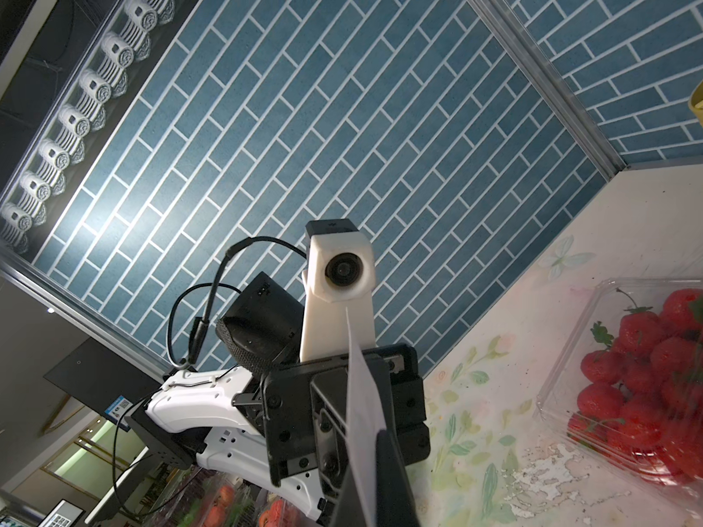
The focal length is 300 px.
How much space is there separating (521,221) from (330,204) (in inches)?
17.33

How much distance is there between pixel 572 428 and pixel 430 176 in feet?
1.632

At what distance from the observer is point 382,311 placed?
0.714 m

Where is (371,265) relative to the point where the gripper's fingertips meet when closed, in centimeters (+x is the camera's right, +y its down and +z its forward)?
(0.6, -5.2, 7.5)

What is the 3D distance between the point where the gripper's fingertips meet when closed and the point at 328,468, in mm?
87

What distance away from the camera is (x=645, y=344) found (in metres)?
0.293

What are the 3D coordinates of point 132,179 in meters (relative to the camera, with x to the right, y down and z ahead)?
(-0.464, -0.166, 0.665)

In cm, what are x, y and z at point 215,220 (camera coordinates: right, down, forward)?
(-29.9, -8.8, 68.0)

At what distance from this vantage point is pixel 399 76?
2.035ft

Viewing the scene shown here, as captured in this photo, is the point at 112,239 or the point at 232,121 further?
the point at 112,239

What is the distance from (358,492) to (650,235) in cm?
62.0

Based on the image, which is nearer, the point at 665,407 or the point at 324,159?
the point at 665,407

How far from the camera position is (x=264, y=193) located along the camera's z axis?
2.189 ft

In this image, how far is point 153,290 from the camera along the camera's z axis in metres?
0.711

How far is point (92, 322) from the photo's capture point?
0.707 meters

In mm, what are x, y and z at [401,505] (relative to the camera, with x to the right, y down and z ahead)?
(11, 49, 63)

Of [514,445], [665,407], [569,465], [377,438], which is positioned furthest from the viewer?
[514,445]

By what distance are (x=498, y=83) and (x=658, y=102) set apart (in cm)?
26.8

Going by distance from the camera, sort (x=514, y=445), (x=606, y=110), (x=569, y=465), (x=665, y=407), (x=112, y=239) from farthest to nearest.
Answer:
(x=112, y=239) > (x=606, y=110) > (x=514, y=445) > (x=569, y=465) > (x=665, y=407)

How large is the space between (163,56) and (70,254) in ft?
1.473

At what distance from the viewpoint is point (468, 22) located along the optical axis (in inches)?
23.56

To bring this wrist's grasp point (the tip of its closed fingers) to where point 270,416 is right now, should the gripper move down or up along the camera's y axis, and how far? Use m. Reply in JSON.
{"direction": "down", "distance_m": 0.034}

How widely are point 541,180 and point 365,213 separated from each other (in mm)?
400

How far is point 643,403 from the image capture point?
0.263 metres

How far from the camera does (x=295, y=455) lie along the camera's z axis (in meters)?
0.179

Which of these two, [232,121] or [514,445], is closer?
[514,445]

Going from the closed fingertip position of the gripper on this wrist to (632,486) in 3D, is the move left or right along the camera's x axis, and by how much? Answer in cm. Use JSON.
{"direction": "right", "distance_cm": 28.3}
